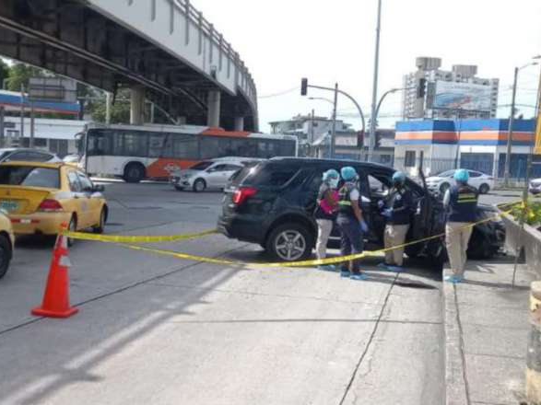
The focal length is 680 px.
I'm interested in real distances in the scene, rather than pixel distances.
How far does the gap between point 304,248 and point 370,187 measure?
172 cm

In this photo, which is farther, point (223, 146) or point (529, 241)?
point (223, 146)

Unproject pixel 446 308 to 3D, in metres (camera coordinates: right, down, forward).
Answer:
(2.08, 1.26, 8.08)

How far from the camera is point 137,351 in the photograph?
6.18 metres

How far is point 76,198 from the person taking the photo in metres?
12.4

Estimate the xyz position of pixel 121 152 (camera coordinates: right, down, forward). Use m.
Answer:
(-8.13, -2.73, 36.65)

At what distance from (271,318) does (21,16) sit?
1662cm

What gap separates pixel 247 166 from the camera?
12.1 metres

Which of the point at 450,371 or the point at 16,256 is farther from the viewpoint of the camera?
the point at 16,256

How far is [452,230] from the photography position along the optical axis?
9.96m

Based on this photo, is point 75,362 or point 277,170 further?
point 277,170

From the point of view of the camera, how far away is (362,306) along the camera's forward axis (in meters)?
8.56

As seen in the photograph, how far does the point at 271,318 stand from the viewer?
7655 mm

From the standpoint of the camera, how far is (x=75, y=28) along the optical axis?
23.6 metres

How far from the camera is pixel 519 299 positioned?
29.1 ft

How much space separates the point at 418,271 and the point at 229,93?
3365 centimetres

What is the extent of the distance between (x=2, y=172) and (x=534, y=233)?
9453 millimetres

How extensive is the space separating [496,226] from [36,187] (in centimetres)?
821

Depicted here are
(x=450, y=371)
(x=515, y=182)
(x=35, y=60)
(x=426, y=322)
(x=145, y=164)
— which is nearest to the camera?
(x=450, y=371)

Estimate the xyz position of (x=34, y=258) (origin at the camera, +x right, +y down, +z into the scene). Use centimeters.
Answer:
(-387, 91, 1100)

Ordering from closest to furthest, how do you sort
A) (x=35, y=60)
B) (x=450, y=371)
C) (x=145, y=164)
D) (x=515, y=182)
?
(x=450, y=371) → (x=35, y=60) → (x=145, y=164) → (x=515, y=182)

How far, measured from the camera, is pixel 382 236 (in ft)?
37.4

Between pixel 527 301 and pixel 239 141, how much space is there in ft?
102
